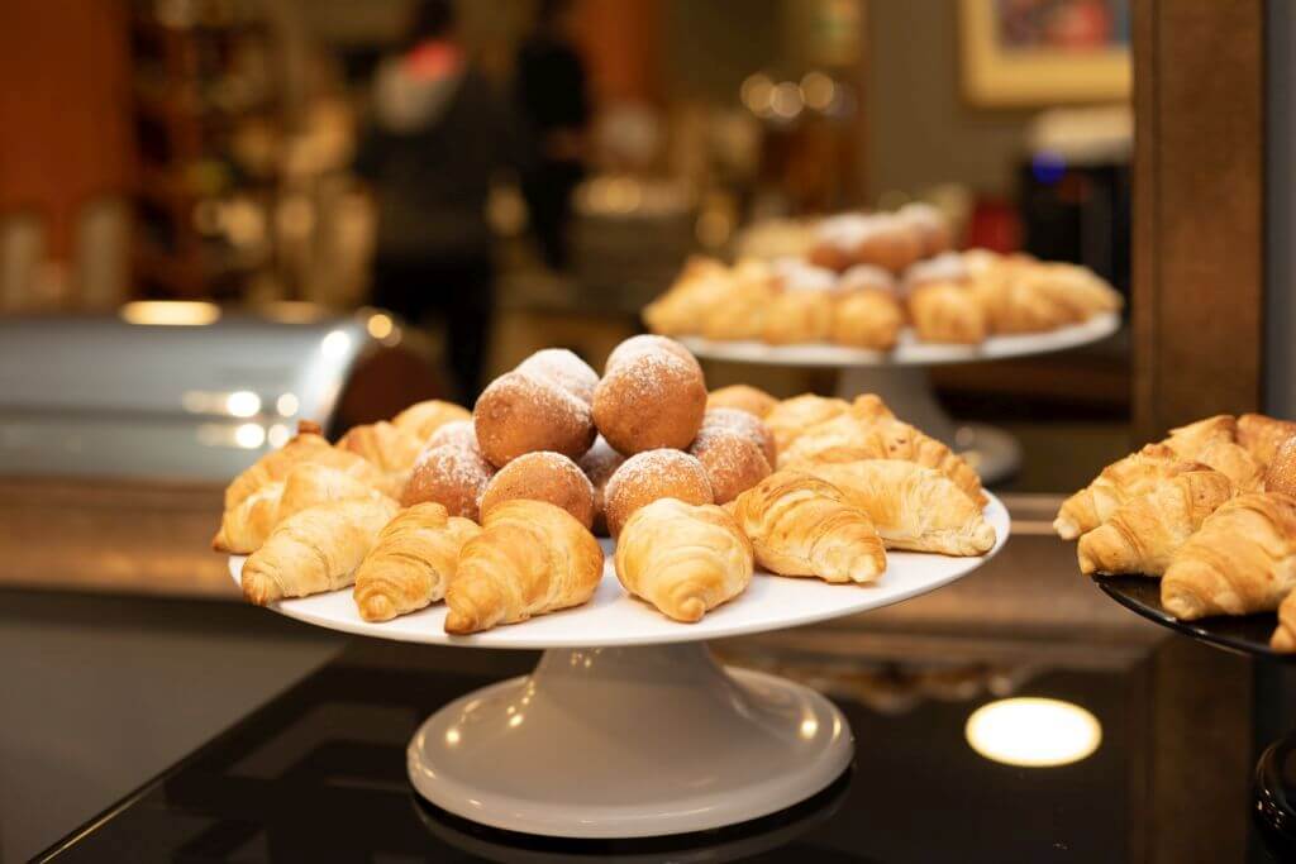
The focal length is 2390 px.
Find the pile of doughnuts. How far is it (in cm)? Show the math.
Location: (598, 439)
Opposite edges: (419, 457), (761, 424)
Size in the image = sqrt((761 - 419)^2 + (457 - 424)^2) = 344 px
Actual size: about 14.6 cm
Distance from the camera = focal length * actual size / size in the image = 2390 * 14.6 / 344 = 101.4 cm
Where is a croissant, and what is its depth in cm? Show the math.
Location: (911, 505)
Opposite edges: (806, 467), (992, 543)
Size in the image = sqrt((992 - 806)^2 + (543 - 467)^2) = 201 px
Actual size: about 8.3 cm
Distance from the camera = focal length * actual size / size in the image = 2390 * 8.3 / 201 = 98.7 cm
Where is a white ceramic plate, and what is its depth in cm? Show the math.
Location: (657, 626)
Opposite edges: (236, 581), (1001, 548)
Size in the image = sqrt((1001 - 236)^2 + (581 - 548)^2) = 766 px
Actual size: about 29.7 cm
Distance from the camera = focal length * actual size / size in the image = 2390 * 29.7 / 766 = 92.7 cm
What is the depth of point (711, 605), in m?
0.920
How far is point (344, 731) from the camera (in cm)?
111.7
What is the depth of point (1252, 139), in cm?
120.9
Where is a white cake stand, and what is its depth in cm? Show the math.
Location: (638, 711)
Opposite edges: (411, 744), (1008, 536)
Size in the image = sqrt((1008 - 411)^2 + (744 - 536)^2) = 632 px
Actual size: about 27.2 cm
Distance from the camera = focal length * actual size / size in the image = 2390 * 27.2 / 632 = 102.9 cm
